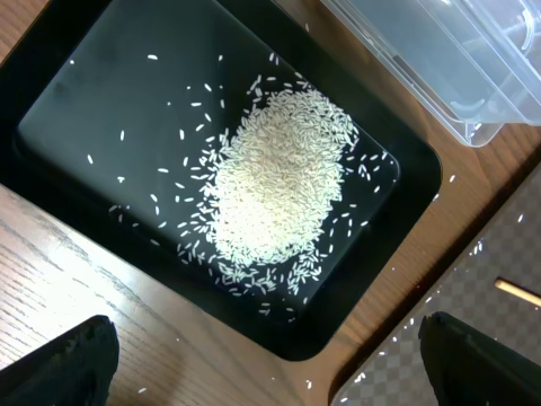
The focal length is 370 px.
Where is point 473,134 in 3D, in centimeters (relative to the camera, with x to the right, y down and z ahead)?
(17.5, -5.9, 31.5)

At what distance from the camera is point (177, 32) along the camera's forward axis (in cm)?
25.4

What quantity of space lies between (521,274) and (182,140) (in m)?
0.333

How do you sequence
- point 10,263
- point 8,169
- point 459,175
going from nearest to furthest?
point 8,169, point 10,263, point 459,175

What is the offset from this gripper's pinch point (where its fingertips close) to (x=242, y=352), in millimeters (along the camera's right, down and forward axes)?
(-21, 89, 206)

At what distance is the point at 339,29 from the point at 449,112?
0.115m

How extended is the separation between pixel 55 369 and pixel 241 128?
0.218m

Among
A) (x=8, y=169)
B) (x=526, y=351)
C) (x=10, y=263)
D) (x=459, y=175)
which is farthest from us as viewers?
(x=526, y=351)

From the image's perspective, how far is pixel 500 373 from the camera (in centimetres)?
6.2

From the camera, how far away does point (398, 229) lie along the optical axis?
0.921 ft

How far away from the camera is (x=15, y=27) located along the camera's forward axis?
233 millimetres

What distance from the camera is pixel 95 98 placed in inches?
9.78

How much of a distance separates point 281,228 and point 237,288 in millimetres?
58

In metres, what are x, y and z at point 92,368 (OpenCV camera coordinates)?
(-0.044, 0.041, 0.089)

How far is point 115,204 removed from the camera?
260 mm

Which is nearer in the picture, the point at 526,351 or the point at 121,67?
the point at 121,67

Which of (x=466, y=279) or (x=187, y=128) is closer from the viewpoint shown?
(x=187, y=128)

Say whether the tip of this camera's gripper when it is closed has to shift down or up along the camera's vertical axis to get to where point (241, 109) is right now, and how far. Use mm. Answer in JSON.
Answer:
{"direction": "up", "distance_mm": 103}

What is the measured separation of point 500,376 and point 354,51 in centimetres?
26.8

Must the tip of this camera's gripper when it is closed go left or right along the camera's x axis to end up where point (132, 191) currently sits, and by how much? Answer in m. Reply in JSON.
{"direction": "left", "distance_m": 0.097}

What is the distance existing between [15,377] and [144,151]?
0.210 meters

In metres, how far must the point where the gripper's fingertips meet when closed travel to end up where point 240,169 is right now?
0.191

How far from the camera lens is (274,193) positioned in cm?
28.4

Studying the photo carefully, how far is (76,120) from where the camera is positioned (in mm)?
248

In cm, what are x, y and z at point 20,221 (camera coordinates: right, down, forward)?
(-17.4, 1.3, 25.0)

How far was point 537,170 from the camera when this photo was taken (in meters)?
0.331

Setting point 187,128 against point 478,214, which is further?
point 478,214
